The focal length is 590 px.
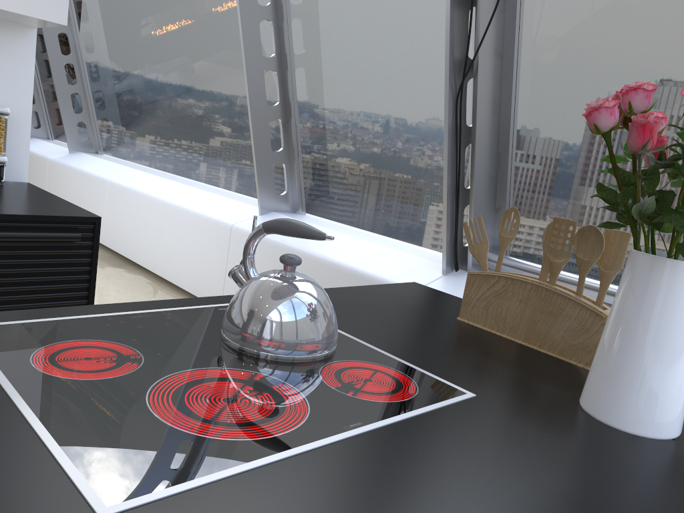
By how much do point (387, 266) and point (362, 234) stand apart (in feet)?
2.05

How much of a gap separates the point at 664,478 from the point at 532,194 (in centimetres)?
208

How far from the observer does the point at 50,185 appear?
6.19 m

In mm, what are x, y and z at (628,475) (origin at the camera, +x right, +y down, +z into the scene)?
(392, 299, 811)

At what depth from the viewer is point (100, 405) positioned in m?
0.76

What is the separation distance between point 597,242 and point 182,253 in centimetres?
346

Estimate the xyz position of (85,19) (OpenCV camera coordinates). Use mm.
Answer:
(-2525, -2328, 5825)

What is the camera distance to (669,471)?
2.76ft

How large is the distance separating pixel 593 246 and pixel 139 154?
527 centimetres

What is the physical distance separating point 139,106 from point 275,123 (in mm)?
2097

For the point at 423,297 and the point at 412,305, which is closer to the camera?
the point at 412,305

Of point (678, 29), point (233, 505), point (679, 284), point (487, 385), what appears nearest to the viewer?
point (233, 505)

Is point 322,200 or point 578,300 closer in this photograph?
point 578,300

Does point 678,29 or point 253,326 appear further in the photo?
point 678,29

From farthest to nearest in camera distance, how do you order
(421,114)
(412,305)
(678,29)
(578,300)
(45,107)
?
(45,107) → (421,114) → (678,29) → (412,305) → (578,300)

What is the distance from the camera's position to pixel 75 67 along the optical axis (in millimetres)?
6191

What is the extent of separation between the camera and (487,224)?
288 cm

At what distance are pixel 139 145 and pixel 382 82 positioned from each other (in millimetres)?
3332

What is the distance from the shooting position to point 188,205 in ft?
14.0

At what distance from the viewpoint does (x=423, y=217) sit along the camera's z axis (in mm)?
3298

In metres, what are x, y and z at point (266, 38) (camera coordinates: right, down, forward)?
(-0.49, -1.42, 3.86)

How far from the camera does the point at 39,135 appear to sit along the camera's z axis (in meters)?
7.52

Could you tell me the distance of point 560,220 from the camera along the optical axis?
1312 millimetres
